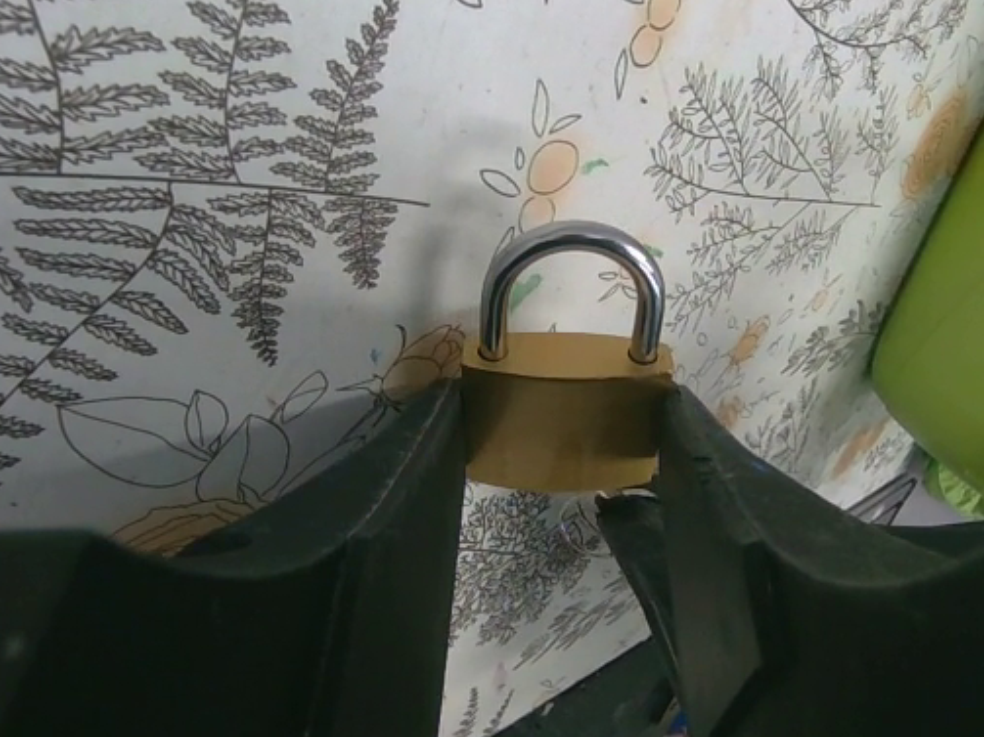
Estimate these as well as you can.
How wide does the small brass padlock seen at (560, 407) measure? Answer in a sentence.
Side to side, the width of the small brass padlock seen at (560, 407) is about 1.5 in.
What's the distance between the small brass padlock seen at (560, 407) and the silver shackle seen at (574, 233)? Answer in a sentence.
The small brass padlock seen at (560, 407) and the silver shackle seen at (574, 233) sit about 1.3 in from each other.
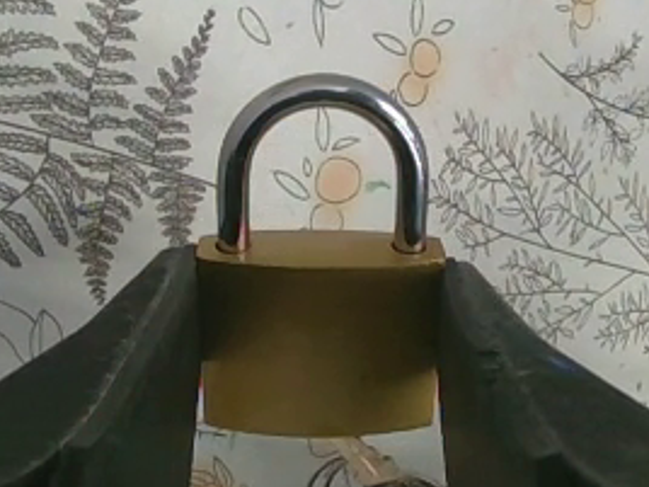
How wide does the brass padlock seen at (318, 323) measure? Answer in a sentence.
Side to side, the width of the brass padlock seen at (318, 323) is about 1.4 in.
